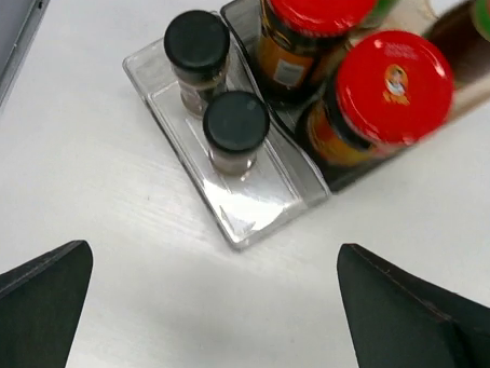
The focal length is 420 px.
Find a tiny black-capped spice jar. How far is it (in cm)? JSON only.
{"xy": [196, 36], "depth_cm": 25.6}
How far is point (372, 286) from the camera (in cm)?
11.3
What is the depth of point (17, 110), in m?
0.357
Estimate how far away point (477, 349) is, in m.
0.066
